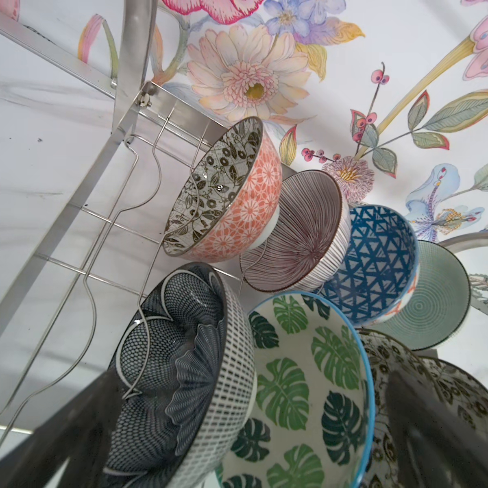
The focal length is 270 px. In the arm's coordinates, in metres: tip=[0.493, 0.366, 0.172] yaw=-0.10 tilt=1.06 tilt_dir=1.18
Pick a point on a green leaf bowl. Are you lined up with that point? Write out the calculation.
Green leaf bowl: at (303, 444)
Where the gripper would land if it went straight down: (224, 388)
Gap right in the picture ≈ 0.087 m
Gap up in the picture ≈ -0.028 m
Picture right, in the arm's axes = (cos(yaw), sin(yaw)) = (cos(-0.10), sin(-0.10)) = (0.995, -0.100)
Picture up, in the arm's axes = (-sin(yaw), cos(yaw)) = (0.100, 0.995)
Move = gap right × picture right + gap up × picture up = 0.087 × (0.995, -0.100) + (-0.028) × (0.100, 0.995) = (0.084, -0.037) m
Goal = tip + move = (0.493, 0.366) + (0.084, -0.037) = (0.577, 0.329) m
Length of the move = √(0.084² + (-0.037)²) = 0.092 m
Lined up (within 0.02 m)? 0.092 ≥ 0.02, so no
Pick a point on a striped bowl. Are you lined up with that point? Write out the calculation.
Striped bowl: at (298, 258)
Where the gripper would land if it went straight down: (224, 388)
Gap right in the picture ≈ 0.106 m
Gap up in the picture ≈ 0.109 m
Picture right, in the arm's axes = (cos(yaw), sin(yaw)) = (cos(-0.10), sin(-0.10)) = (0.995, -0.100)
Picture up, in the arm's axes = (-sin(yaw), cos(yaw)) = (0.100, 0.995)
Move = gap right × picture right + gap up × picture up = 0.106 × (0.995, -0.100) + 0.109 × (0.100, 0.995) = (0.116, 0.098) m
Goal = tip + move = (0.493, 0.366) + (0.116, 0.098) = (0.609, 0.464) m
Length of the move = √(0.116² + 0.098²) = 0.152 m
Lined up (within 0.02 m)? 0.152 ≥ 0.02, so no
